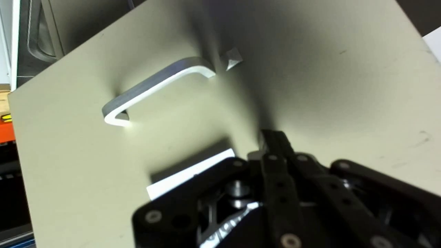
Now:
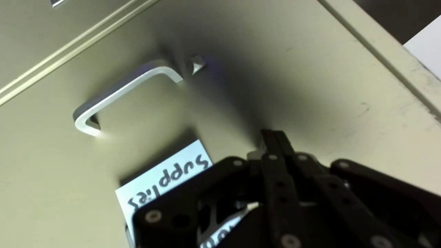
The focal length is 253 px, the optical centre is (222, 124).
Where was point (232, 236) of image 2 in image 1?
on the gripper
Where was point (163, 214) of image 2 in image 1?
on the gripper
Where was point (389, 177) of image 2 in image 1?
on the gripper
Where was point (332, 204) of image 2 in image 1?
on the gripper
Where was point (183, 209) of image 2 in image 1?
on the gripper
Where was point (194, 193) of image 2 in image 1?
on the gripper
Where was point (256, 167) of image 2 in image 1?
on the gripper
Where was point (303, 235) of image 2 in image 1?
on the gripper
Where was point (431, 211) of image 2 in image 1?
on the gripper
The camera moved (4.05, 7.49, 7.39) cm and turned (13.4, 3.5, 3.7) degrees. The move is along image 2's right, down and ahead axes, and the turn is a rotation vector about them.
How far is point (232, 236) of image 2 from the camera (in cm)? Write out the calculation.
In image 1: it moves with the camera, so can't triangulate
Depth by eye ≈ 8.1 cm
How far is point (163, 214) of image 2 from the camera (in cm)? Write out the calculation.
In image 1: it moves with the camera, so can't triangulate
Depth by eye ≈ 8.7 cm
